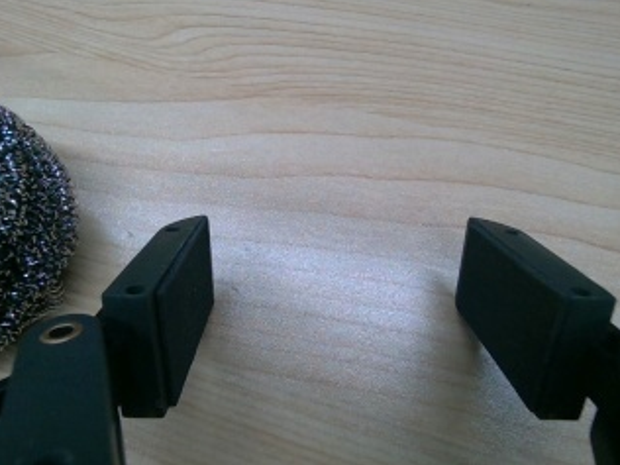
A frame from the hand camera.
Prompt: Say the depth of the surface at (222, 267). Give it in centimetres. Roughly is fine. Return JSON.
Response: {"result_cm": 11}

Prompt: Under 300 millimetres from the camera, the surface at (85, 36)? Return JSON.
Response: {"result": true}

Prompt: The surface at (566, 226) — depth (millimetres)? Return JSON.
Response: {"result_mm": 119}

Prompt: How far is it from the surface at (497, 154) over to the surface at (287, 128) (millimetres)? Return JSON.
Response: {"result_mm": 65}

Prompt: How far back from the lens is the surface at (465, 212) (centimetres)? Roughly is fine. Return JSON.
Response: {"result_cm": 12}

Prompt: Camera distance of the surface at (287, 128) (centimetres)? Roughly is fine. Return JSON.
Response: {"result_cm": 13}

